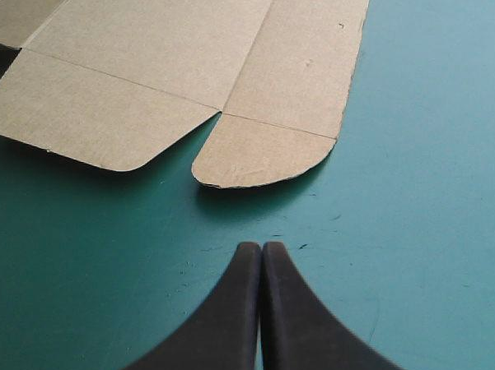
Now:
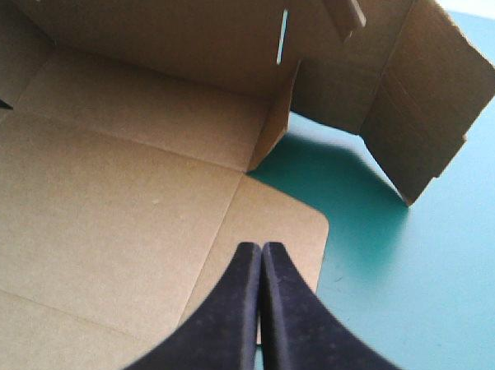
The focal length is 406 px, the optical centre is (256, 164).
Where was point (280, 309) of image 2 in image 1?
on the gripper
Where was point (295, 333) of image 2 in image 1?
on the gripper
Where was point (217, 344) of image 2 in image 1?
on the gripper
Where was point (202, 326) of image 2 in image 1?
on the gripper
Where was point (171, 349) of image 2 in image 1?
on the gripper
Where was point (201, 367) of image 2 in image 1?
on the gripper
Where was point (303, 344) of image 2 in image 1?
on the gripper
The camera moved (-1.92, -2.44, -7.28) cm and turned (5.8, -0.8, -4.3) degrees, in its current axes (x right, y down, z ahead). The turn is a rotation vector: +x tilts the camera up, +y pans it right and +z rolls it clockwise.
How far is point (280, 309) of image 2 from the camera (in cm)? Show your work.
In image 1: it moves with the camera, so can't triangulate
Estimated depth ~ 8.2 cm
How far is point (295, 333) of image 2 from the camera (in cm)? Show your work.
In image 1: it moves with the camera, so can't triangulate
Estimated depth ~ 7.4 cm
